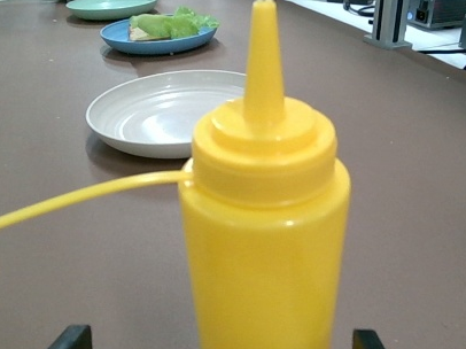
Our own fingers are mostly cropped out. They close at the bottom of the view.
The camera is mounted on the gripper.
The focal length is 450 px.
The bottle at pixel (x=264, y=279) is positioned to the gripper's right.
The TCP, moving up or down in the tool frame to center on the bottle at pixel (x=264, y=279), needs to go 1.5 inches up.
